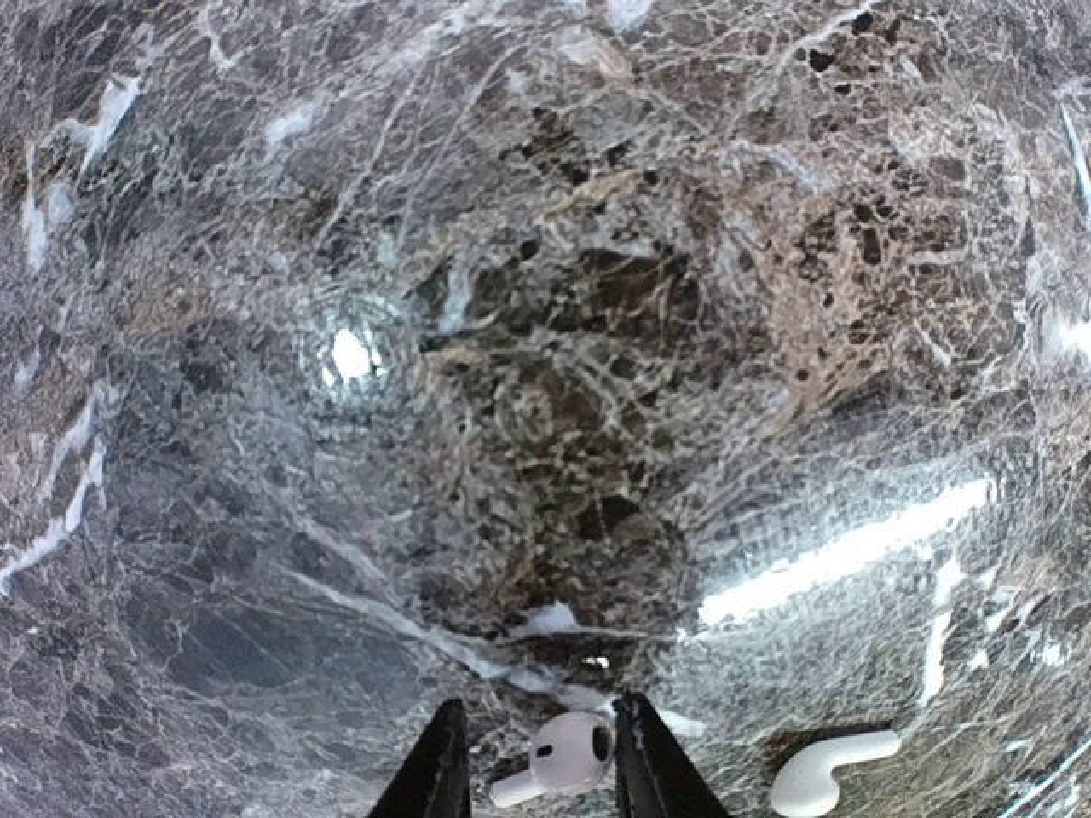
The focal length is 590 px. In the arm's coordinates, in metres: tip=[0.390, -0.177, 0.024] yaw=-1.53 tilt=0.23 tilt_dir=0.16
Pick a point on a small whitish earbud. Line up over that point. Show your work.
Small whitish earbud: at (573, 742)
Going straight down, the gripper lands at: (546, 693)
Offset right in the image ~ 0.005 m
Offset up in the image ~ -0.006 m
Image right, in the arm's axes = (cos(yaw), sin(yaw)) = (cos(-1.53), sin(-1.53)) = (0.041, -0.999)
Image up, in the arm's axes = (-sin(yaw), cos(yaw)) = (0.999, 0.041)
Move = offset right * image right + offset up * image up = 0.005 * (0.041, -0.999) + (-0.006) * (0.999, 0.041) = (-0.006, -0.005) m
Target = tip + move = (0.390, -0.177) + (-0.006, -0.005) = (0.384, -0.182) m
Length of the move = sqrt((-0.006)**2 + (-0.005)**2) = 0.008 m
Lined up before moving (within 0.02 m)? 0.008 < 0.02, so yes
